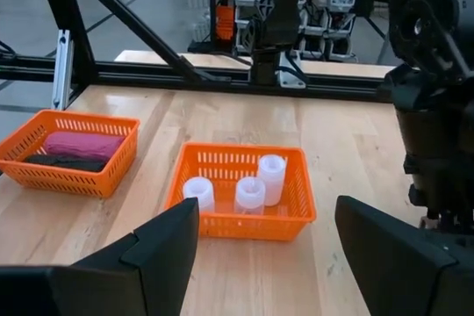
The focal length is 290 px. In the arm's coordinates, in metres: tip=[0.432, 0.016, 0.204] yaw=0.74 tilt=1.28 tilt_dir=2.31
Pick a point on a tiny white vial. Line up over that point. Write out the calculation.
Tiny white vial: pixel (197, 187)
Where the gripper would land: below the image
Offset right in the image ≈ -0.051 m
Offset up in the image ≈ 0.143 m
Image right, in the arm's axes = (cos(yaw), sin(yaw)) = (cos(0.74), sin(0.74)) = (0.738, 0.674)
Image up, in the arm's axes = (-sin(yaw), cos(yaw)) = (-0.674, 0.738)
Move = offset right * image right + offset up * image up = -0.051 * (0.738, 0.674) + 0.143 * (-0.674, 0.738) = (-0.134, 0.071) m
New position = tip + move = (0.432, 0.016) + (-0.134, 0.071) = (0.298, 0.087) m
Length of the move = sqrt((-0.134)^2 + 0.071^2) = 0.152 m
Already lined up (within 0.02 m)? 0.152 >= 0.02, so no
